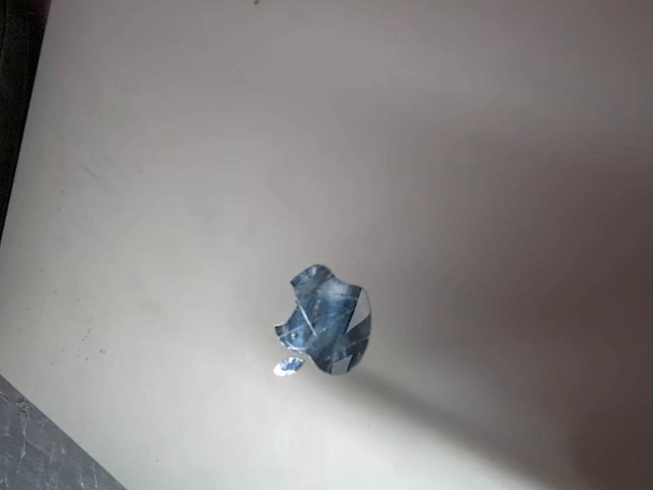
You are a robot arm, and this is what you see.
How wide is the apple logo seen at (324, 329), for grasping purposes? 2.6 cm or so.
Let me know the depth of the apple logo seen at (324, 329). Somewhere near 14.2 cm.
